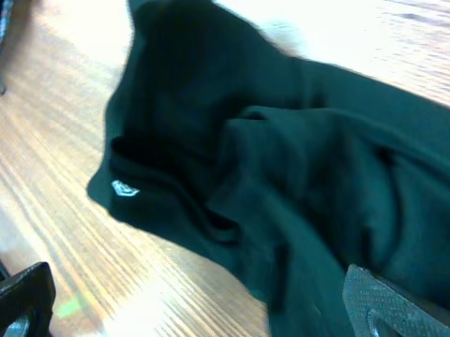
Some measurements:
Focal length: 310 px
In this image, is the black garment at (331, 187) less than 20 centimeters from the tips of the fingers? yep
